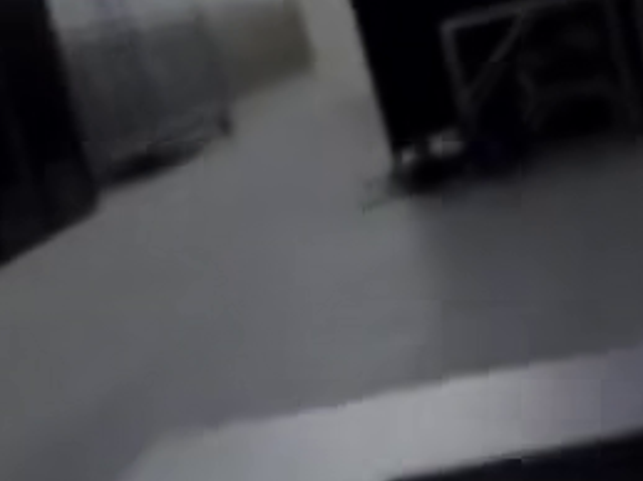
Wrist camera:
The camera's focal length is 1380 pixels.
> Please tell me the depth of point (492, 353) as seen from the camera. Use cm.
382.1 centimeters
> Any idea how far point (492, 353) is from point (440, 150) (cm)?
314.0 centimeters
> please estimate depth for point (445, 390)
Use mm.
1139 millimeters
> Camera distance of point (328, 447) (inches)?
42.0 inches
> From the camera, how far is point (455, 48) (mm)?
6679 millimeters
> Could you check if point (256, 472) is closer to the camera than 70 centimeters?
No
